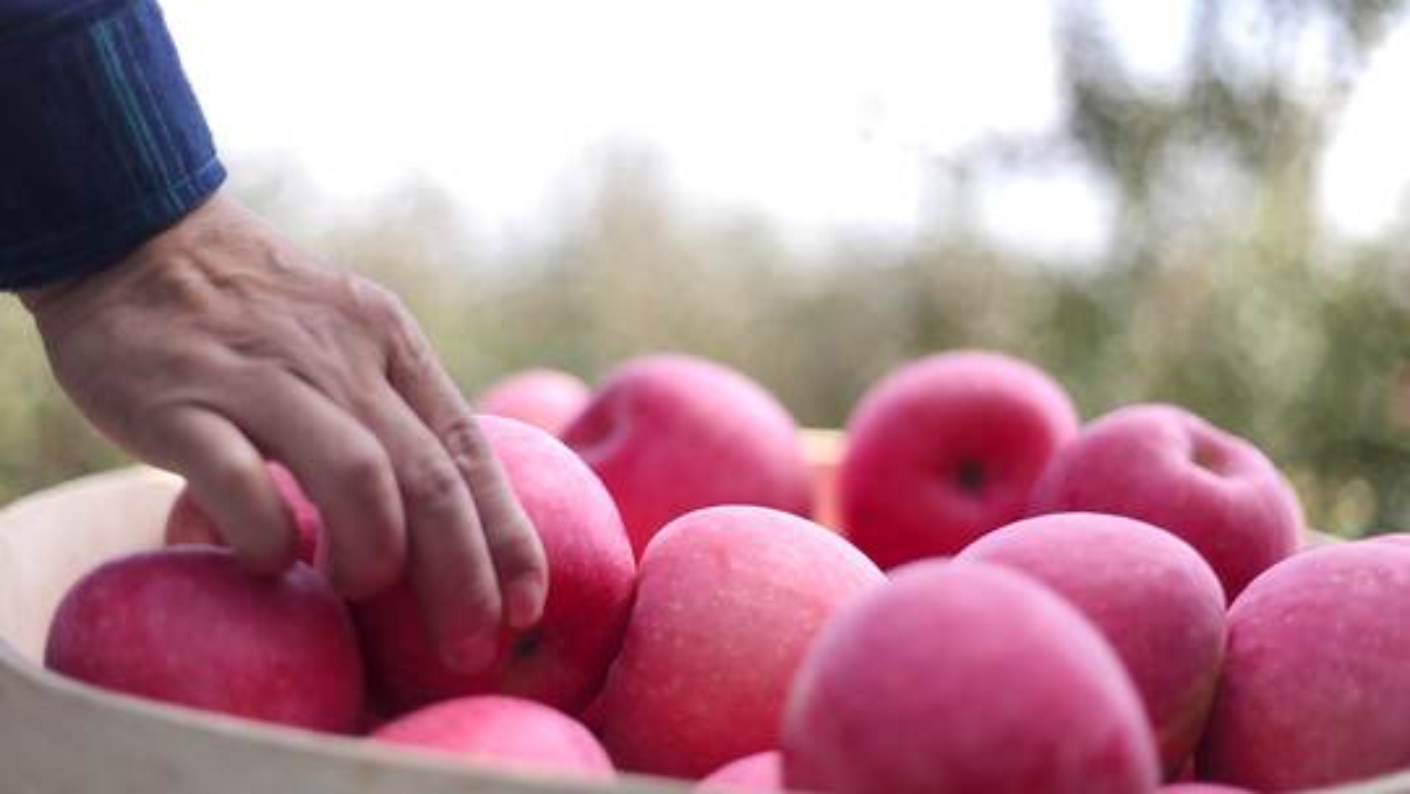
### what length is the red apple at column 212, row 638
7.8 cm

### Need depth of the red apple at column 212, row 638 from the camera.
64.2 cm

